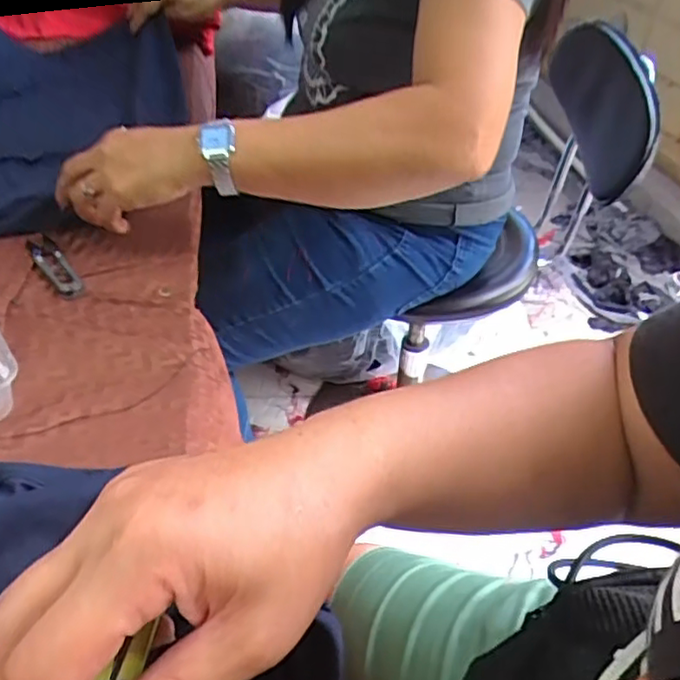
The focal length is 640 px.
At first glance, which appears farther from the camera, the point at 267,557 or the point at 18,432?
the point at 18,432

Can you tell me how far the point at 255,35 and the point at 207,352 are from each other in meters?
0.904

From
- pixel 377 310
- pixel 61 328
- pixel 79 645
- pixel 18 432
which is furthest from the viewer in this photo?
pixel 377 310

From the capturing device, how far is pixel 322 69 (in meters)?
0.774

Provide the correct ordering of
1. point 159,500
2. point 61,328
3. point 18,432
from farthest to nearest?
point 61,328
point 18,432
point 159,500

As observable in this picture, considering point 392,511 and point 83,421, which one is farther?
point 83,421

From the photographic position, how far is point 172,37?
2.976ft

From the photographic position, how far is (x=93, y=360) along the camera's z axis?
474 mm

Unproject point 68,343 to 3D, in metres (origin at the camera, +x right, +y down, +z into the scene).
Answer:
(-0.203, 0.003, 0.481)

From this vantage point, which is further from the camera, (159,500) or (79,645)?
(159,500)

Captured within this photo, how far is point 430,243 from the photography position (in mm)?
822

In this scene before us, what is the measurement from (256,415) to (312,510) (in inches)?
45.55

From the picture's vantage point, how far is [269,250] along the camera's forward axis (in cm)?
79.0

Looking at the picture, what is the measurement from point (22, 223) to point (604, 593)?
57.4 centimetres

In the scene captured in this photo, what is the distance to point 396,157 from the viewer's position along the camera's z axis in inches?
21.34

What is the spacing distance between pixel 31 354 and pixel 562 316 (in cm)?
143.7

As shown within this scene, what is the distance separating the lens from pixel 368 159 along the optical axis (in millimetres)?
539

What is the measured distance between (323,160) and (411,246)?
30.8 centimetres

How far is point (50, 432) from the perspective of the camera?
1.394 ft

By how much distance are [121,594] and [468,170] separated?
474mm

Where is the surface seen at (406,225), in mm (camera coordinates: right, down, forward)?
(83, -145, 809)

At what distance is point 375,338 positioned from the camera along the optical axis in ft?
4.148

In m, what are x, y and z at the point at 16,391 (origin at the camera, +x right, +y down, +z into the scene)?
(-0.227, 0.036, 0.451)
